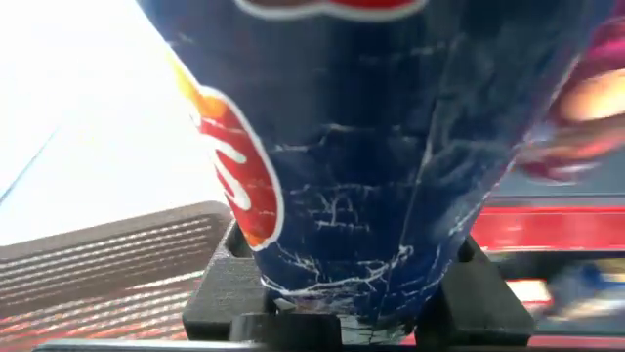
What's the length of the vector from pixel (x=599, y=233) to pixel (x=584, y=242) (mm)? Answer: 11 mm
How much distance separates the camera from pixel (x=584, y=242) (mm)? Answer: 235 mm.
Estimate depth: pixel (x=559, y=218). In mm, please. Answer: The camera is 223 mm from pixel (x=559, y=218).
